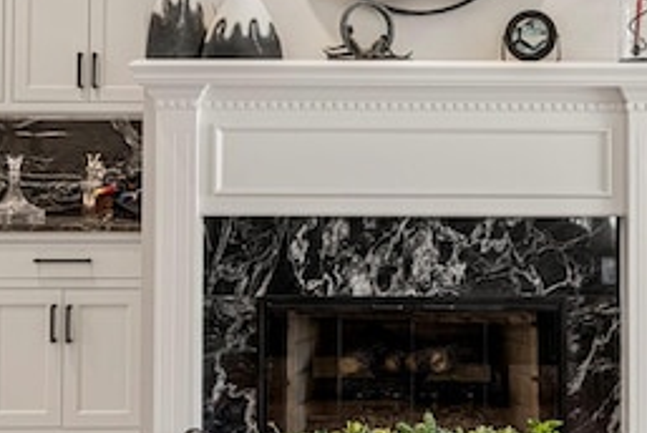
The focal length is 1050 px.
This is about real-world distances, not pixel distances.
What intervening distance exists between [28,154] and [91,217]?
0.50 metres

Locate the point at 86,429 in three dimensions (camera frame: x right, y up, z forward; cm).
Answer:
(-95, -85, 443)

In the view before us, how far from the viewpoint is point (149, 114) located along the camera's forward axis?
158 inches

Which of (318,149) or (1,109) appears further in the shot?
(1,109)

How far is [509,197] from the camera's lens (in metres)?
3.85

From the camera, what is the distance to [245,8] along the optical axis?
12.7 ft

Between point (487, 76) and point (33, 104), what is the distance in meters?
2.03

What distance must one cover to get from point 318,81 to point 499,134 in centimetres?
70

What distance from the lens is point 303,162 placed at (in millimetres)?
3922

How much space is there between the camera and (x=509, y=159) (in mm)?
3840

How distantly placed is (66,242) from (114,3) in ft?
3.41

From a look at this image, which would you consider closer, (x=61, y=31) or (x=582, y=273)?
(x=582, y=273)

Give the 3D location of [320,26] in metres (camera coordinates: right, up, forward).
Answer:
(-0.01, 0.73, 4.01)

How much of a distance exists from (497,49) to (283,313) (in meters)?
1.29

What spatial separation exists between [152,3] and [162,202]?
29.7 inches

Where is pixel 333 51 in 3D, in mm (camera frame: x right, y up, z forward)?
(39, 618, 3886)

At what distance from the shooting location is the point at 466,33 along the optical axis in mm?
3960

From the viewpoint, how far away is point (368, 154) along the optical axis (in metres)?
3.89

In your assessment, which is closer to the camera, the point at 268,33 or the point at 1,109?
the point at 268,33

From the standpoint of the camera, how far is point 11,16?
15.0 feet

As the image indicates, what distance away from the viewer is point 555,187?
12.6 ft
